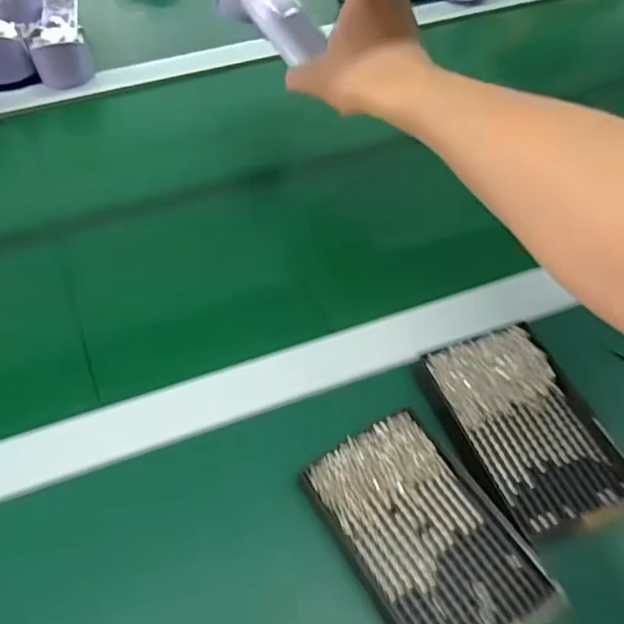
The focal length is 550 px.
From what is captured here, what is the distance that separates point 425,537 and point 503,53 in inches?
50.70

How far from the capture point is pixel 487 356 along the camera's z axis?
39.6 cm

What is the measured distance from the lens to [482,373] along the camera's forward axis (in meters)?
0.388

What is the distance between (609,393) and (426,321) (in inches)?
5.78

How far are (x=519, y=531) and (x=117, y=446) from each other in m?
0.289

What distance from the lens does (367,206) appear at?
596 millimetres

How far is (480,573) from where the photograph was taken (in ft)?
1.036

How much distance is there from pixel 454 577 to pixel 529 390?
13.9 centimetres

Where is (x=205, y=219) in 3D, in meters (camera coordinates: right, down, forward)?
(-0.117, -0.100, 0.595)

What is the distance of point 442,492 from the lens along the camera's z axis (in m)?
0.344

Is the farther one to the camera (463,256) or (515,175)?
(463,256)

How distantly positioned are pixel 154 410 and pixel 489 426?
0.248 m

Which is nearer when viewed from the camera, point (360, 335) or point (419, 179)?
point (360, 335)

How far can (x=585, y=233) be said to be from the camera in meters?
0.312

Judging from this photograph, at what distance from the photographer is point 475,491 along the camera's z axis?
346 mm

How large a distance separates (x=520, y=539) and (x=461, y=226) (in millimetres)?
314

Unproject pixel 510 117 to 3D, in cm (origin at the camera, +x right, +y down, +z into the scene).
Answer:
(11.8, -11.6, 34.2)

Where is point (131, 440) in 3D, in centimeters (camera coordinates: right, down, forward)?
(-14.1, 10.1, 41.7)

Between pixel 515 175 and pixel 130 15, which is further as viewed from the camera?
pixel 130 15

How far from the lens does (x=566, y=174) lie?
315 millimetres

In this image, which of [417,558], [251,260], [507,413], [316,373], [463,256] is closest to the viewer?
[417,558]

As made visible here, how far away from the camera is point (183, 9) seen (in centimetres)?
89.7

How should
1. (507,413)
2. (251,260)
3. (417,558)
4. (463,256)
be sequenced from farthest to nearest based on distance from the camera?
(251,260), (463,256), (507,413), (417,558)
